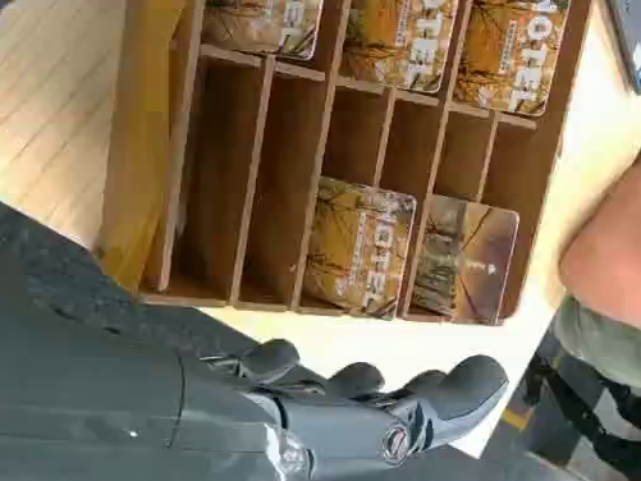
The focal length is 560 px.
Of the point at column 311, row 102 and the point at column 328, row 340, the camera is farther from the point at column 328, row 340.
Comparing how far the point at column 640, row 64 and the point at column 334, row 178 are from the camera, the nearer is the point at column 334, row 178.
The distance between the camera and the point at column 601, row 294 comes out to 54.3 cm.
